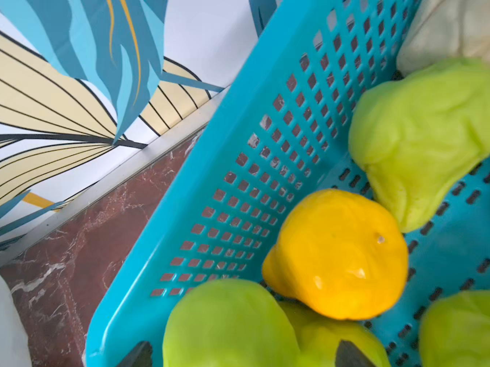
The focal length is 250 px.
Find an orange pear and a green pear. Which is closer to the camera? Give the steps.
Orange pear: pixel (337, 256), depth ≈ 12.4 cm
Green pear: pixel (228, 358), depth ≈ 9.9 cm
Depths: 9.9 < 12.4
Closer to the camera: green pear
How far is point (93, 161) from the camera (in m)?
0.288
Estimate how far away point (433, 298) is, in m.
0.162
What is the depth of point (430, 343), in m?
0.131
